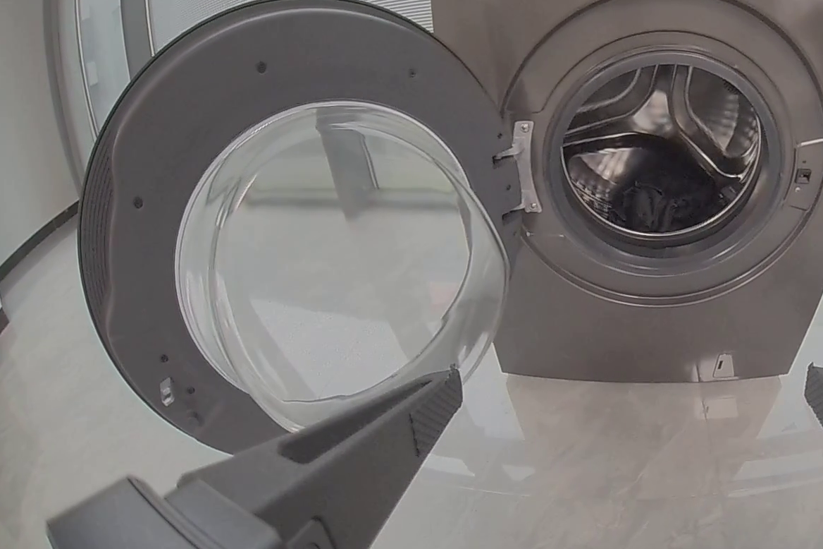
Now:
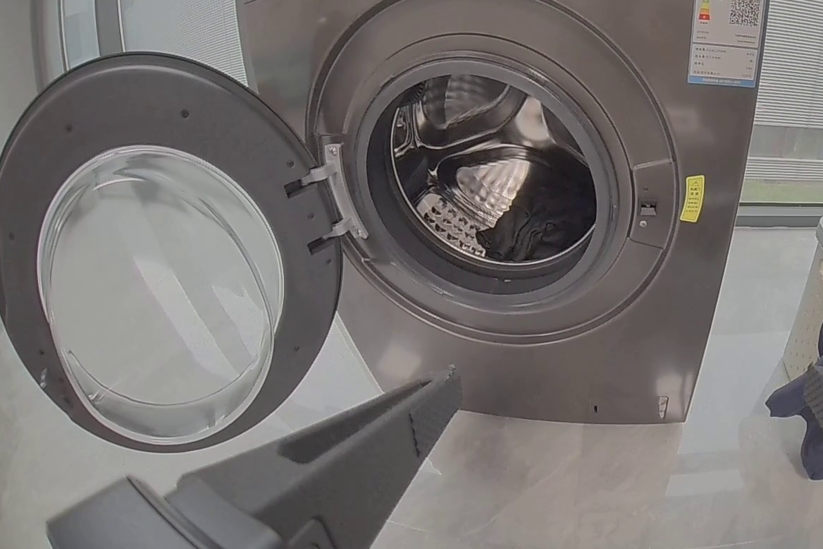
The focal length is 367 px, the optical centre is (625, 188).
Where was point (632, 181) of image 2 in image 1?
[794, 155]
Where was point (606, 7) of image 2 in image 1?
[797, 23]
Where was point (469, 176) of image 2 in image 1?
[583, 162]
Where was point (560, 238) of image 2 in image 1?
[689, 213]
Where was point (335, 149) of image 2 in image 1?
[527, 126]
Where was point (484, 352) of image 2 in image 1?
[634, 316]
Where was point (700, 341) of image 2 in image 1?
[818, 291]
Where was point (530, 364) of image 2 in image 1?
[675, 324]
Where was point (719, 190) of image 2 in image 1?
out of view
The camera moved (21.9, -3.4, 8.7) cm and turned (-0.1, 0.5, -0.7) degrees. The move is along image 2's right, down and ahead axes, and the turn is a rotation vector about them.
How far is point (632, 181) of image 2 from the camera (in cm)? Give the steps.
Match in image 1: (794, 155)
Lens distortion: too large to triangulate
Estimated depth ≈ 38.8 cm
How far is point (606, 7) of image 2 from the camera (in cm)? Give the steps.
Match in image 1: (797, 23)
Lens distortion: too large to triangulate
Estimated depth ≈ 30.2 cm
